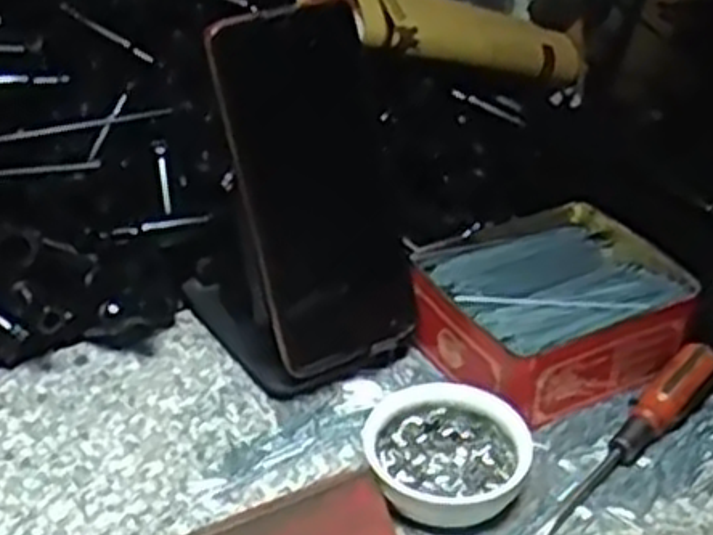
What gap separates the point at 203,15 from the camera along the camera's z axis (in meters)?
0.684

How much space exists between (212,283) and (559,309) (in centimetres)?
18.6

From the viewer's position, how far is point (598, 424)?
1.682 ft

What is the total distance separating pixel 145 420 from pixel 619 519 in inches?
8.87

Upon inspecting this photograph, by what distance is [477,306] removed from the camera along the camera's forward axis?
0.530 meters

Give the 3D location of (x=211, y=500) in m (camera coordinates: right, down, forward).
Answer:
(-0.065, 0.103, 0.467)

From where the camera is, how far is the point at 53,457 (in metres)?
0.486

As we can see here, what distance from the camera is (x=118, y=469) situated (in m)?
0.480

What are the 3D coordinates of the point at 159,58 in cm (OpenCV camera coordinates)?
(-11.6, -12.3, 63.6)

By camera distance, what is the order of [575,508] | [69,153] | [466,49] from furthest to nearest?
[466,49], [69,153], [575,508]

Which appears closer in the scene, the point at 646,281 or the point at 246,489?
the point at 246,489

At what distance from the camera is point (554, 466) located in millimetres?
488

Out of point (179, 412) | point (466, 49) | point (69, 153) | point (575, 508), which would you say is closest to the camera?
point (575, 508)

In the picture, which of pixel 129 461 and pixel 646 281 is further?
pixel 646 281

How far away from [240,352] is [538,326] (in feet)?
0.501

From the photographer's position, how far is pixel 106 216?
573 millimetres

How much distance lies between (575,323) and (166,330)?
214 millimetres

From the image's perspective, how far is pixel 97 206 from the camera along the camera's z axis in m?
0.574

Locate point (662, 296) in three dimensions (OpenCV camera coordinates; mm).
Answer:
(153, 15, 535)

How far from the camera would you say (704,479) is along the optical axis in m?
0.489

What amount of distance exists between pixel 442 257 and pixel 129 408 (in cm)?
17.6

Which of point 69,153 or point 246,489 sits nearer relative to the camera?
point 246,489

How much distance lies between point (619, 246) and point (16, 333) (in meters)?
0.320
